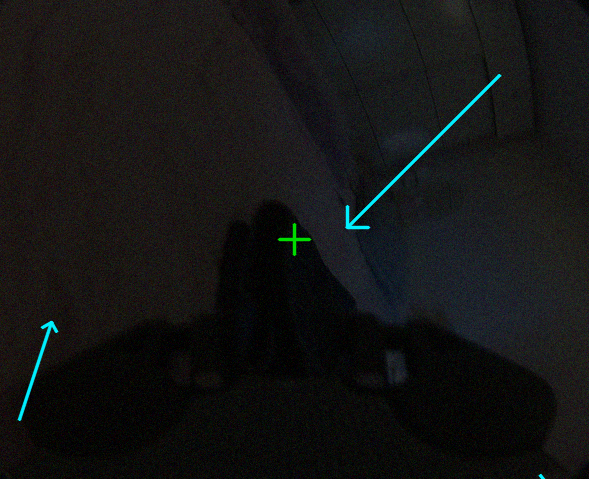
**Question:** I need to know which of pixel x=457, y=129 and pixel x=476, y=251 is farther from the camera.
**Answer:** pixel x=457, y=129

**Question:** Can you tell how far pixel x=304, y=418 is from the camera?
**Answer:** 4.8 cm

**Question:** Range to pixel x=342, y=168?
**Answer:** 78.6 cm

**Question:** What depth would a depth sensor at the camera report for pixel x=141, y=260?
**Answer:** 13.3 cm

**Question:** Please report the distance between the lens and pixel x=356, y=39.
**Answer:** 164.4 cm

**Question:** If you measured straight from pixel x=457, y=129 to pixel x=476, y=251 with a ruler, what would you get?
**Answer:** 125.9 cm

